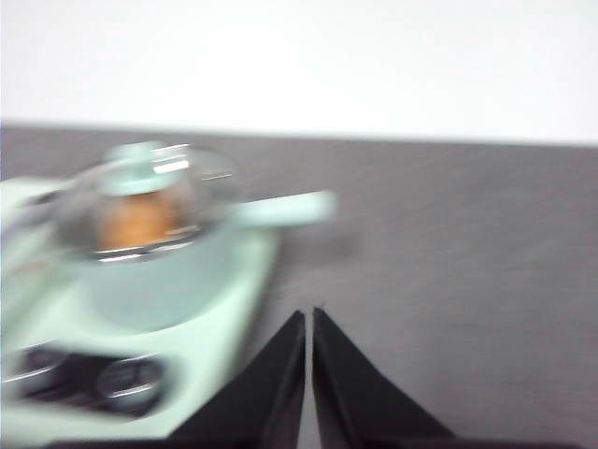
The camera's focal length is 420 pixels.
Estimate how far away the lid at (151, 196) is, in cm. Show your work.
Actual span ≈ 15.1 cm
Endpoints: (56, 215), (234, 181)
Apparent span = sqrt((234 - 56)^2 + (215 - 181)^2) = 181 px
Depth = focal length * actual span / apparent span = 420 * 15.1 / 181 = 35.0 cm
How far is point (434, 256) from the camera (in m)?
0.507
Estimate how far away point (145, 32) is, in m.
0.710
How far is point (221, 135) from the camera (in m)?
0.767
